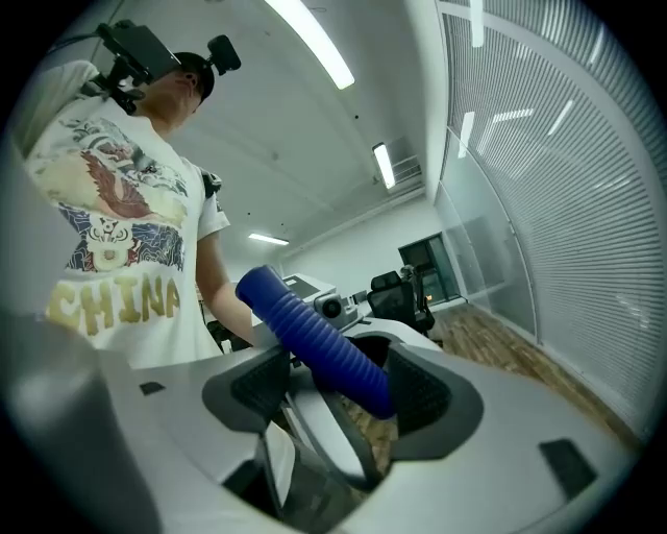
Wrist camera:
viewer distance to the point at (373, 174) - 11 feet
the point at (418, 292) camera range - 6 feet
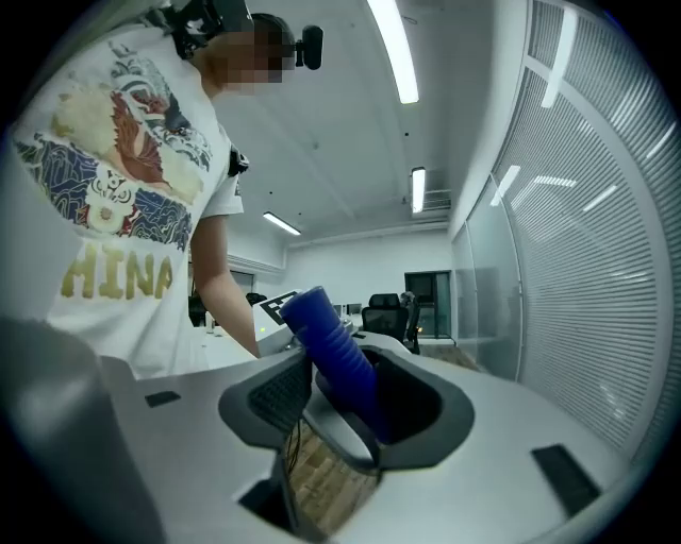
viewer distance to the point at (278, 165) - 9 feet
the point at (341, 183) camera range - 11 feet
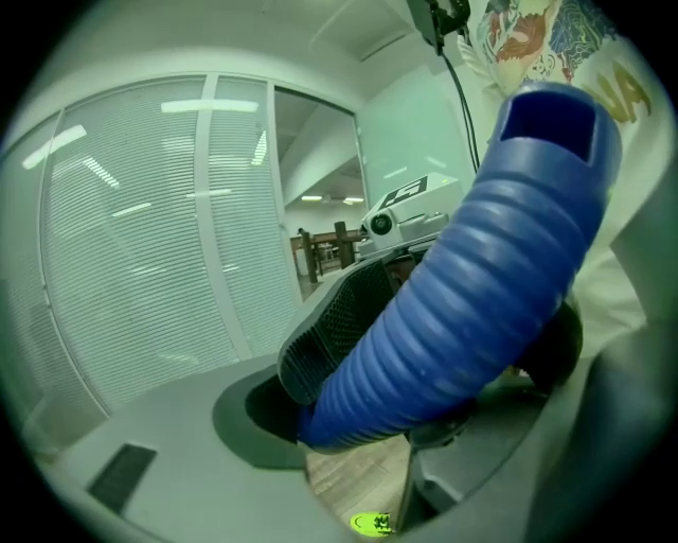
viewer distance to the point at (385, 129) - 4 feet
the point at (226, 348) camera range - 3 feet
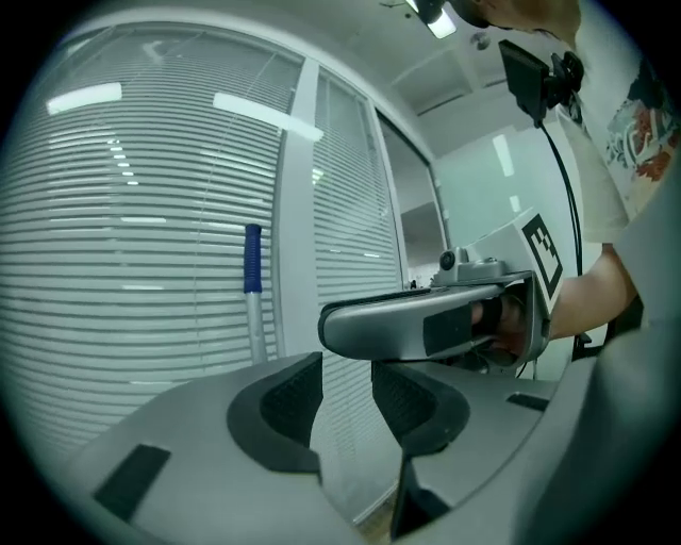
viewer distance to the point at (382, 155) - 2 feet
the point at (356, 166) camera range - 2 feet
